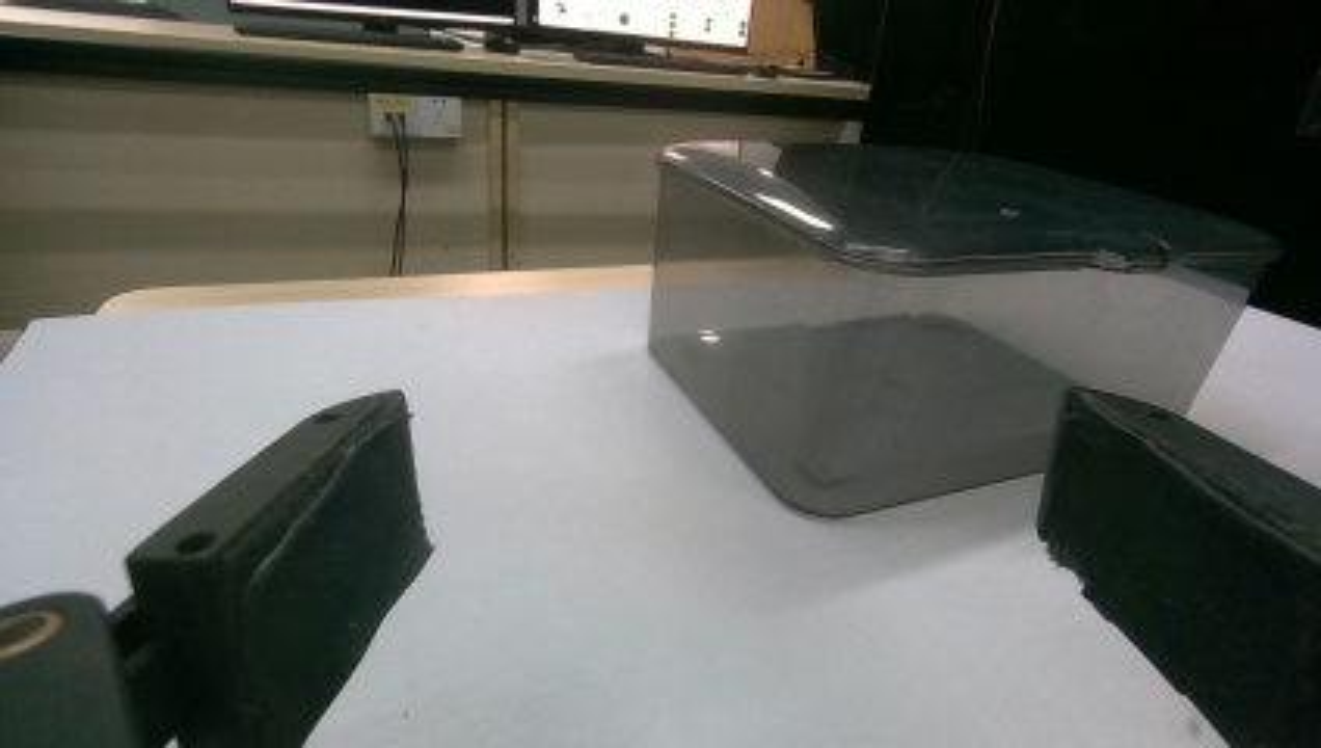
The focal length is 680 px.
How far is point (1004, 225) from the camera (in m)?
0.233
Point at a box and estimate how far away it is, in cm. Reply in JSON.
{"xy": [901, 288], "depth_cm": 20.5}
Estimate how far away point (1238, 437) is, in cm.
33.9
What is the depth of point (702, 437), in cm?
28.9
